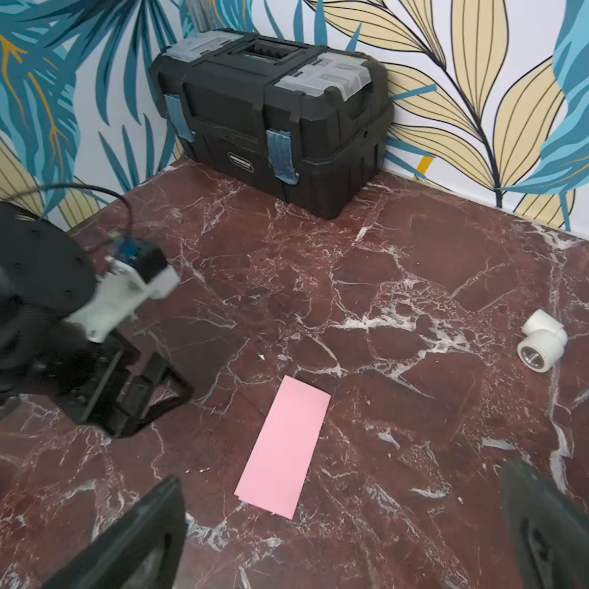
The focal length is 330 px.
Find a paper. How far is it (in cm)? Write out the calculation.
Location: (284, 445)
Edges: (258, 435), (312, 457)
Apparent size = √((312 − 258)² + (457 − 435)²) = 58 px
True size ≈ 6.5 cm
Depth = focal length × true size ÷ apparent size = 330 × 6.5 ÷ 58 = 37.0 cm
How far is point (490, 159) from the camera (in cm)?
55.3
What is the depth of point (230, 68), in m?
0.527
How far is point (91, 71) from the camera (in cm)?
59.2
